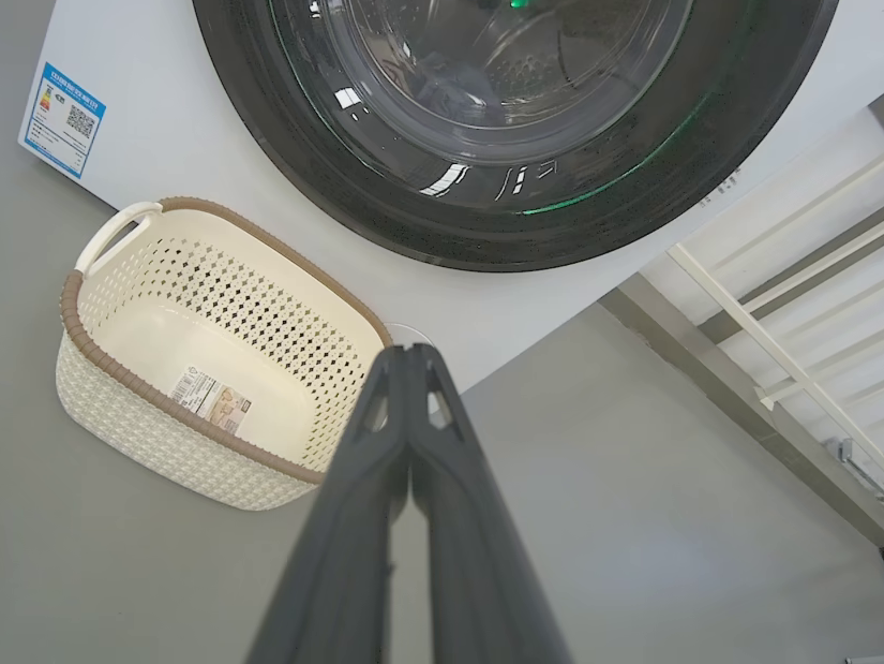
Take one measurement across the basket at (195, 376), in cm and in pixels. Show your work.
Real span ≈ 23.3 cm
Edge pixels: (144, 464), (276, 239)
Span in pixels = √((276 − 144)² + (464 − 239)²) = 261 px
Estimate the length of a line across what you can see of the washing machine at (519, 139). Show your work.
Real span ≈ 75.4 cm
Edge pixels: (19, 139), (820, 139)
Span in pixels = 820 − 19 = 801 px
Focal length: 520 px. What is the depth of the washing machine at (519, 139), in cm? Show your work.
Depth = focal length × real span / span in pixels = 520 × 75.4 / 801 = 48.9 cm
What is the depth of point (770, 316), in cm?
151.0
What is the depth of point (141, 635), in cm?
36.8
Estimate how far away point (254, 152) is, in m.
0.50
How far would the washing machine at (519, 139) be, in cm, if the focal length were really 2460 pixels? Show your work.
Depth = focal length × real span / span in pixels = 2460 × 75.4 / 801 = 231.6 cm
